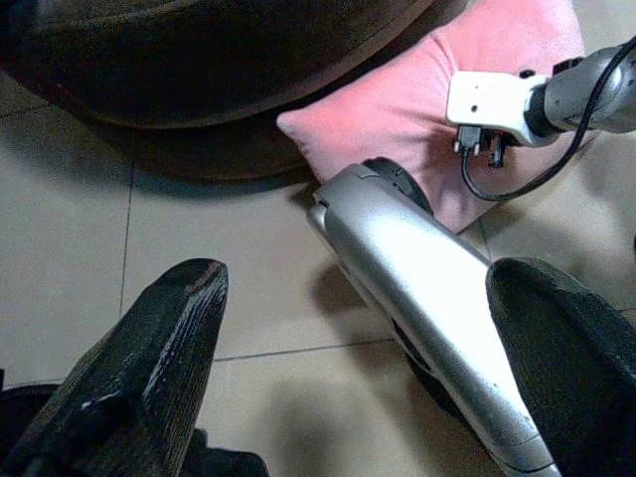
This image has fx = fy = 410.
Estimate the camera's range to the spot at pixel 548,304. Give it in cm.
Looks like 7.6cm.
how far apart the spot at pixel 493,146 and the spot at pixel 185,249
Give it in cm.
I'd say 48.9cm.
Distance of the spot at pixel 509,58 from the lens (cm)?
44.8cm from the camera.
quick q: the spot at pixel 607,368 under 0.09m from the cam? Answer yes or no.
Yes
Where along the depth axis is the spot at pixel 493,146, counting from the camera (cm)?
I'd say 40.3cm.
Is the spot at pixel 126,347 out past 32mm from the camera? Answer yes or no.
Yes
